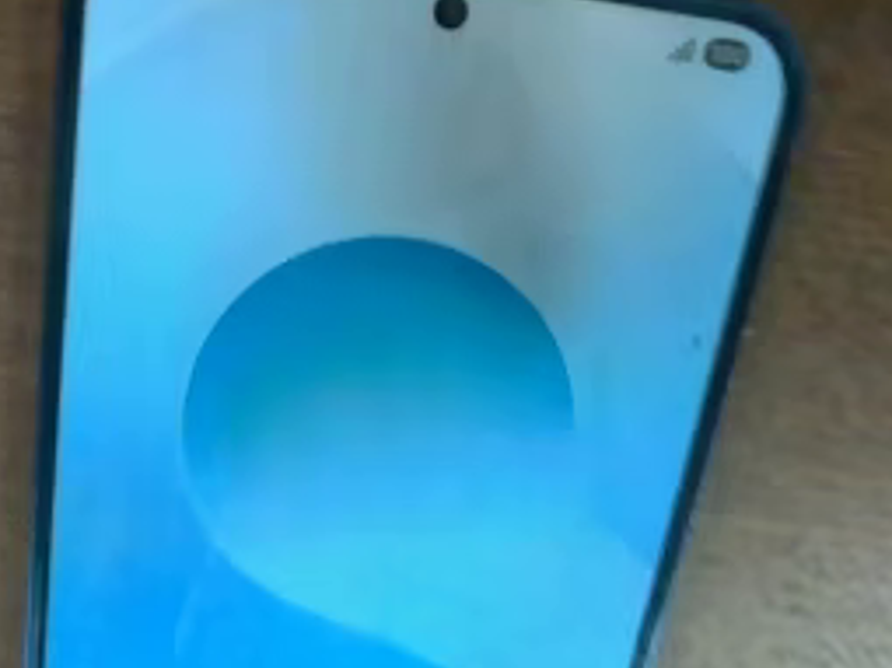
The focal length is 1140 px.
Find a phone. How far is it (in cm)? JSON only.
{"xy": [425, 155], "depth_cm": 11.9}
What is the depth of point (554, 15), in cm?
11.4
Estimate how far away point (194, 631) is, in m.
0.139
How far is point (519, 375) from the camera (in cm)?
12.8
